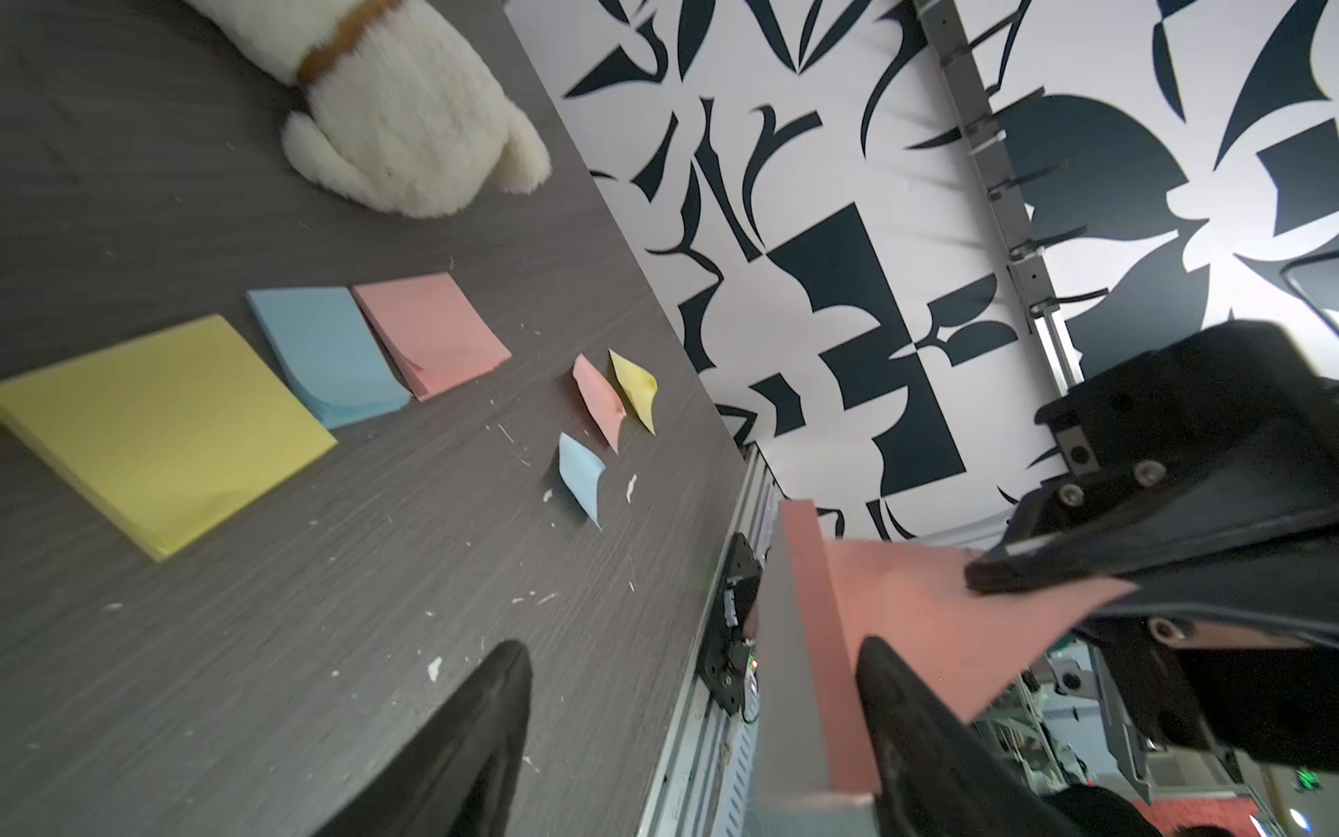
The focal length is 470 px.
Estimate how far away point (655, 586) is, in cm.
45.0
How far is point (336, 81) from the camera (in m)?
0.265
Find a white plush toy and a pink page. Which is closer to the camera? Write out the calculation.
White plush toy: pixel (415, 129), depth ≈ 28.6 cm
Pink page: pixel (443, 344), depth ≈ 32.0 cm
Comparison: 28.6 < 32.0
Answer: white plush toy
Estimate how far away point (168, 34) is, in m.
0.255
